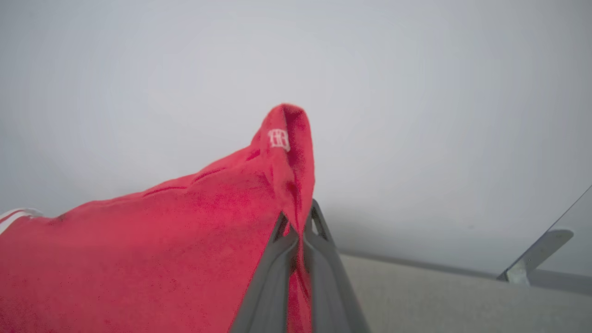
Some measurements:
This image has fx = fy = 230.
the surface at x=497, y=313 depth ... 240mm
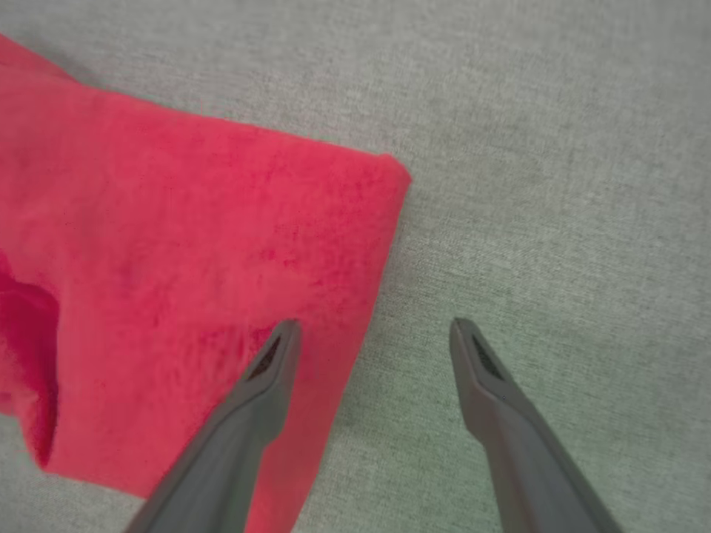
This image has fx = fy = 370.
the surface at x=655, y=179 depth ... 142mm
